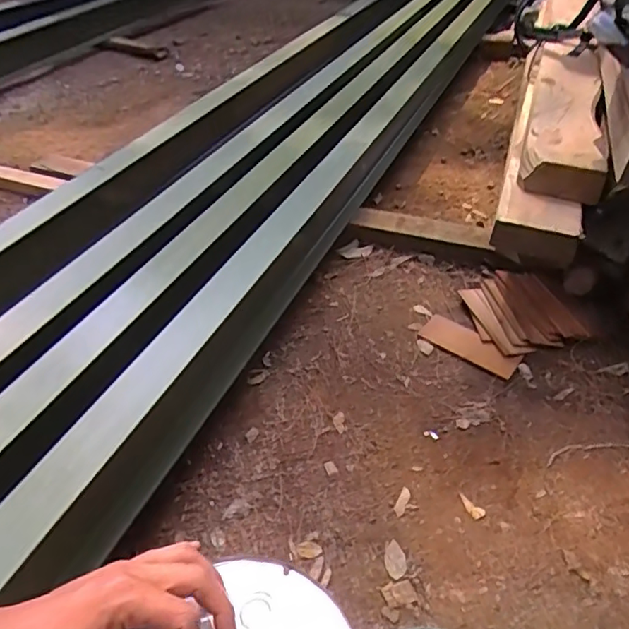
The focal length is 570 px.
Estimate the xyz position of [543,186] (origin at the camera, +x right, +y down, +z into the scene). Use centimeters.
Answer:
(45.6, -25.4, 112.5)

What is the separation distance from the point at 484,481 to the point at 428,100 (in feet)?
5.605

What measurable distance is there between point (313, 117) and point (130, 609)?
5.212 ft

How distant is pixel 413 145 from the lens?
2013 millimetres

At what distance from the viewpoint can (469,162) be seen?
1923 mm

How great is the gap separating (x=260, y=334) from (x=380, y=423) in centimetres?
30.1

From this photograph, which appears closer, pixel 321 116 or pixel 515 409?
pixel 515 409

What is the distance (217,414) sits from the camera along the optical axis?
3.338ft

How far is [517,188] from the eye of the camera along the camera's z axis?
113.9 cm

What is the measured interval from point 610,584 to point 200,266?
83.8 centimetres

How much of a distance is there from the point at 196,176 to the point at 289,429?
0.685m

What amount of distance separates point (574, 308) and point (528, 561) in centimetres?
59.5

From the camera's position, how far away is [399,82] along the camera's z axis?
1954 mm

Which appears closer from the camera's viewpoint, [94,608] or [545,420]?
[94,608]

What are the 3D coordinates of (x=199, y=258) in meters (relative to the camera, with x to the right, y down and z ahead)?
(-0.223, -0.109, 1.092)

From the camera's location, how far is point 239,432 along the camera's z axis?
100.8 centimetres

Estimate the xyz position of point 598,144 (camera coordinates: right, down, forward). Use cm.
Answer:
(57.8, -34.6, 115.1)

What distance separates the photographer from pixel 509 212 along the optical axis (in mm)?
1081

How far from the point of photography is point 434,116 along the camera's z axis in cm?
223.6

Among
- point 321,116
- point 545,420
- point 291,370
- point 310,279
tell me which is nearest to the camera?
point 545,420

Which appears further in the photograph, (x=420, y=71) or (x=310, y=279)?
(x=420, y=71)

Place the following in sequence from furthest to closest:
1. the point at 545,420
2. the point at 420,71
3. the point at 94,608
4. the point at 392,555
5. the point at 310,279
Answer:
1. the point at 420,71
2. the point at 310,279
3. the point at 545,420
4. the point at 392,555
5. the point at 94,608

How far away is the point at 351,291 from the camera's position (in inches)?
52.13
